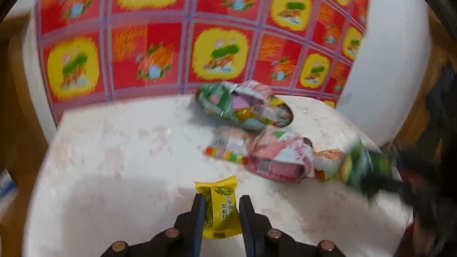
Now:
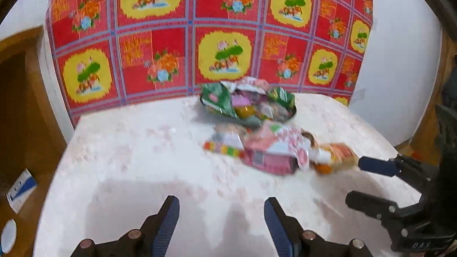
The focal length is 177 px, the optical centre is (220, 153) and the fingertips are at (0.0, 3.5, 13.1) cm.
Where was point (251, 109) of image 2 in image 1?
[249, 111]
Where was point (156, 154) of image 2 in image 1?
[152, 159]
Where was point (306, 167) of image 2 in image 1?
[311, 175]
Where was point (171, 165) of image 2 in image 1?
[170, 171]
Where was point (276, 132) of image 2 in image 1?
[280, 139]
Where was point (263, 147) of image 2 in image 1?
[271, 156]
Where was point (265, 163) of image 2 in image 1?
[270, 171]
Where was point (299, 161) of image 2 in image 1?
[305, 169]
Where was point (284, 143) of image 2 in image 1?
[291, 151]
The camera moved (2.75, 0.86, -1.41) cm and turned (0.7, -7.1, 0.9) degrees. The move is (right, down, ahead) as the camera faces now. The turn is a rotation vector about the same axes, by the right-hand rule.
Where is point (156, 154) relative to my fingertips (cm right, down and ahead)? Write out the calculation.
Match in image 1: (152, 159)
Lens distortion: small
Corrected for the turn = (152, 159) rotated by (-0.7, 7.1, -0.9) degrees = (176, 162)
Shift in x = 176 - 156 = 20 px
Pixels from centre = 176 - 220 = -44 px
Depth = (focal length · move right - pixels from centre · move ahead) / shift = (177 · 2.75 - (-44) · (-1.41)) / 20 = (486.75 - 62.04) / 20 = 424.71 / 20 = 21.2 cm
Right of the camera ≈ -8.0 cm
Down from the camera ≈ 0.2 cm
Offset = (right, down, depth) - fingertips = (-8.0, 0.2, 21.2) - (0.0, 3.5, 13.1) = (-8.0, -3.3, 8.1) cm
Between the fingers? no
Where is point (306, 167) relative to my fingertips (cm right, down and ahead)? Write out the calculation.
Match in image 1: (311, 175)
Lens distortion: too large to triangulate
Estimated depth ≈ 17.6 cm
Right of the camera ≈ 9.4 cm
Down from the camera ≈ 1.5 cm
Offset = (right, down, depth) - fingertips = (9.4, 1.5, 17.6) - (0.0, 3.5, 13.1) = (9.4, -2.0, 4.5) cm
Between the fingers? no
